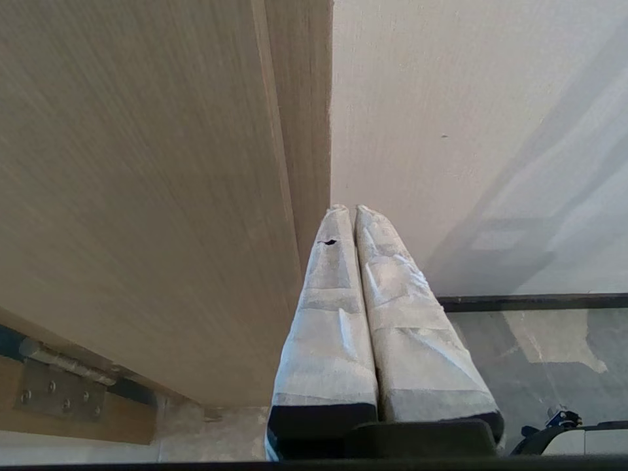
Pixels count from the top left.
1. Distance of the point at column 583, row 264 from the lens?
About 60.5 centimeters.
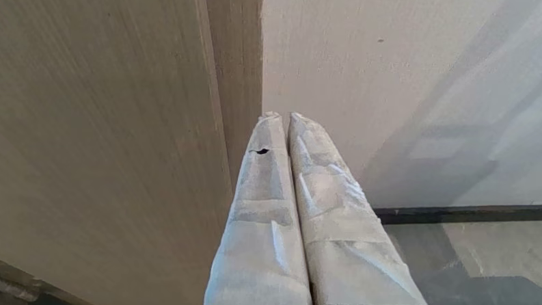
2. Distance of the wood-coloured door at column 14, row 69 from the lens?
About 15.1 centimeters.
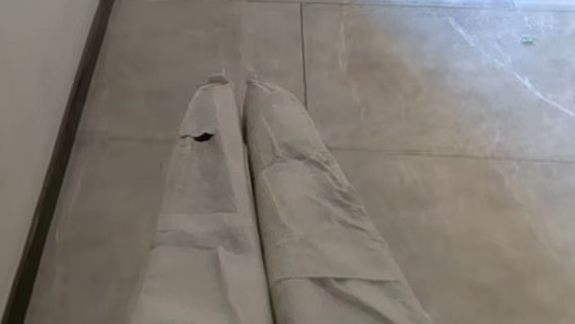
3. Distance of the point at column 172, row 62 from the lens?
About 120.5 centimeters.
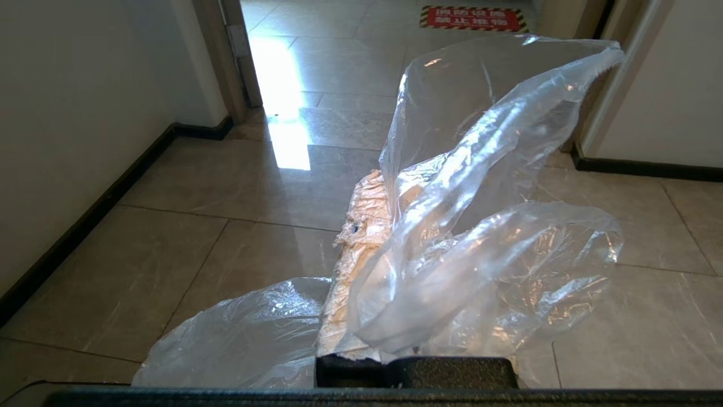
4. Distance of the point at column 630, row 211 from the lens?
About 100.5 centimeters.
